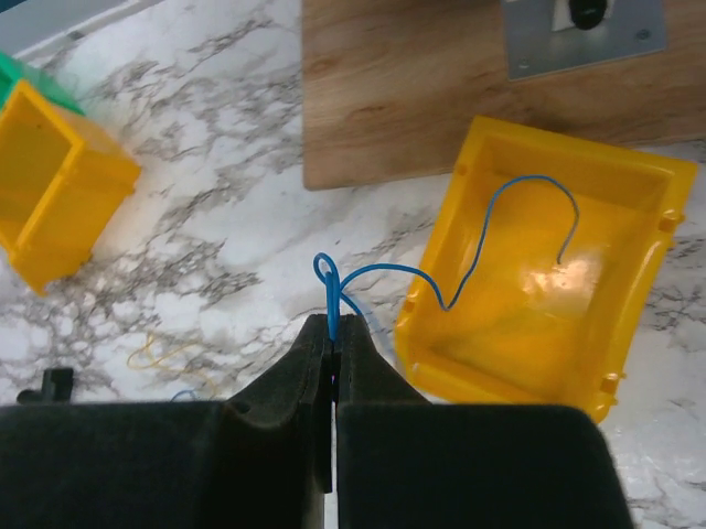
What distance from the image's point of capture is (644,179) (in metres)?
0.234

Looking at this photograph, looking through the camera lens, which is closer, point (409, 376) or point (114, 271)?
point (409, 376)

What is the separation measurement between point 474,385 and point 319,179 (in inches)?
8.11

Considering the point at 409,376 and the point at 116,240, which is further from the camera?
the point at 116,240

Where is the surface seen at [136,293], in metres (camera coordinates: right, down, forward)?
(-0.227, 0.028, 0.444)

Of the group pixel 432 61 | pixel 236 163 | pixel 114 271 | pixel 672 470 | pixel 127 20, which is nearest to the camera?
pixel 672 470

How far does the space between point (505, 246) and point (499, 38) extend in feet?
0.518

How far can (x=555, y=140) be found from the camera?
0.243m

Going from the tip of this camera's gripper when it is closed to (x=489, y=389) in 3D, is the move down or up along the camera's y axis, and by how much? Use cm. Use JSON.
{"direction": "down", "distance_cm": 6.0}

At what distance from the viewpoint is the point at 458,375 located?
0.289 m

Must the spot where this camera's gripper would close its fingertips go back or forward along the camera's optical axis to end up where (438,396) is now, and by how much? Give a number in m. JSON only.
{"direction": "forward", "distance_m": 0.147}

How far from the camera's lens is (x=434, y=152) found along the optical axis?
0.336 m

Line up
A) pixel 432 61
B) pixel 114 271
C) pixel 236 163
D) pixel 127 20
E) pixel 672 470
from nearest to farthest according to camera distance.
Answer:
1. pixel 672 470
2. pixel 432 61
3. pixel 236 163
4. pixel 114 271
5. pixel 127 20

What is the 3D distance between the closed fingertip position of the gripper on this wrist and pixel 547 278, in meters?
0.213

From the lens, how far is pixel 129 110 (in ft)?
1.556

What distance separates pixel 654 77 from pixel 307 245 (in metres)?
0.281

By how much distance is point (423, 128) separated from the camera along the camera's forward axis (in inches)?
13.38

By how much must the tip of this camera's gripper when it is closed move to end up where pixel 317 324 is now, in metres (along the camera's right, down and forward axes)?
(-0.005, -0.002, -0.020)

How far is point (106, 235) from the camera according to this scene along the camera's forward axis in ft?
1.533

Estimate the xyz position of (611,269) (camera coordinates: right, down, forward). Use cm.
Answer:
(17.2, 0.2, 28.9)

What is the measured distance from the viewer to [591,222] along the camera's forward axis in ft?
0.983

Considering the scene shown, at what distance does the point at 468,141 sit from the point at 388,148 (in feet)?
0.325

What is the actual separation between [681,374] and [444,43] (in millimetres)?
290

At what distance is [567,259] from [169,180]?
1.240ft

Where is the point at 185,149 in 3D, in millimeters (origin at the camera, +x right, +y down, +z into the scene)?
(-173, -120, 439)

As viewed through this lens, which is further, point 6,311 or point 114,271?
point 6,311

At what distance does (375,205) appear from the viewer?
36.1 cm
